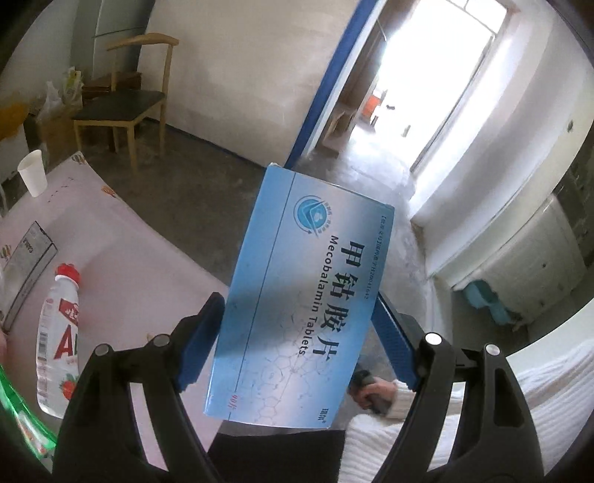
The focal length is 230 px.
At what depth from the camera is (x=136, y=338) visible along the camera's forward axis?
0.701 ft

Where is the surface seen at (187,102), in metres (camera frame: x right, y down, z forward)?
(-0.741, -0.899, 1.187)

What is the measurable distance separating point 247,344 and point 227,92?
1.415 m

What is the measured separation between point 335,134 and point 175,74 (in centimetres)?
156.4

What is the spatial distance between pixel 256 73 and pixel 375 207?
4.206 feet

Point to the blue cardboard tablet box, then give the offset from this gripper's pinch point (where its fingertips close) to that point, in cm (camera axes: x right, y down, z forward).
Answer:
(304,297), offset (0.3, -0.8, -2.8)

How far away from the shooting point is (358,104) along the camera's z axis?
2.074 metres

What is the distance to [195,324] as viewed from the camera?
0.272 ft

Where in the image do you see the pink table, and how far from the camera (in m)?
(123, 260), 0.273 m

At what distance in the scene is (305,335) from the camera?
0.328ft

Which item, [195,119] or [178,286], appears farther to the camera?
[195,119]

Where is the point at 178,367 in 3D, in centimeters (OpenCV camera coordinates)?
(-4.3, 4.5, 6.3)

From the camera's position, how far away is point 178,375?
6.1cm

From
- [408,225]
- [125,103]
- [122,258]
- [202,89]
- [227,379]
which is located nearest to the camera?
[227,379]

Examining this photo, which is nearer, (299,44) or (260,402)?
(260,402)

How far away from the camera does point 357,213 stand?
11.1 centimetres

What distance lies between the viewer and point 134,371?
0.185ft

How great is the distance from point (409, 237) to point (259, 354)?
159.4 cm

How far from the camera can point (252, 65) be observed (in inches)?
38.08
